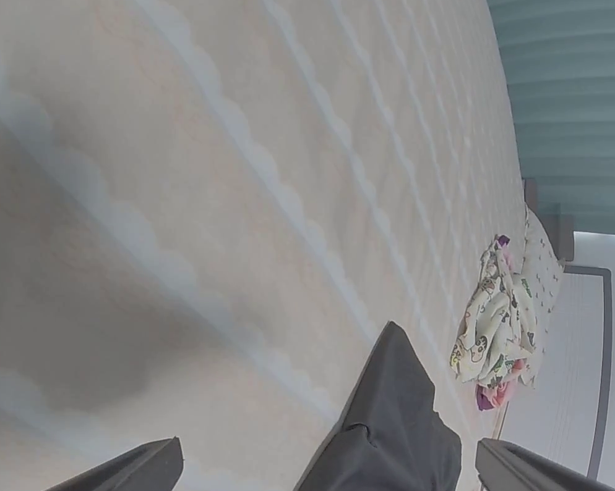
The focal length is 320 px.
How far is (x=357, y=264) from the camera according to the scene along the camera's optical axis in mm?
246

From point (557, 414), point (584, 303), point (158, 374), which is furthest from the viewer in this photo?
point (584, 303)

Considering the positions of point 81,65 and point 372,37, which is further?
point 372,37

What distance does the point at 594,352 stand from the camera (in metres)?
1.04

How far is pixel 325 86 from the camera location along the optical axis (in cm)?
21.3

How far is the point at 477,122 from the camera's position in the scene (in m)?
0.55

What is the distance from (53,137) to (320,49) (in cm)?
17.6

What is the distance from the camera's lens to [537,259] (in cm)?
115.0

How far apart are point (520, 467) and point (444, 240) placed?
37.7 cm

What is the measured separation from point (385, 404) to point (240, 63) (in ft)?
0.90

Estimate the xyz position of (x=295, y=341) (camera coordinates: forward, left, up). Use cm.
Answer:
(19.4, 0.8, -6.0)

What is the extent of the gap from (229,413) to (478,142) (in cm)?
61.4

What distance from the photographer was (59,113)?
0.10 m

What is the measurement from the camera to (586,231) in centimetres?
150.0

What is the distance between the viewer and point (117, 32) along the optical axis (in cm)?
11.2

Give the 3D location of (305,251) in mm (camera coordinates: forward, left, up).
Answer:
(201, 1, -3)

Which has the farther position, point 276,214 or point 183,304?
point 276,214

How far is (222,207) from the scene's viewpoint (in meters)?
0.15

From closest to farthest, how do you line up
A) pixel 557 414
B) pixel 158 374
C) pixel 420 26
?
1. pixel 158 374
2. pixel 420 26
3. pixel 557 414

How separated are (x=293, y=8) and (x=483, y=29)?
80.5cm

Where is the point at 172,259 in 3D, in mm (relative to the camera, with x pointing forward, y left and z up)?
(135, 59, -5)

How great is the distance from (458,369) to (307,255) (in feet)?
1.39

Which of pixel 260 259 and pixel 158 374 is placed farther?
pixel 260 259
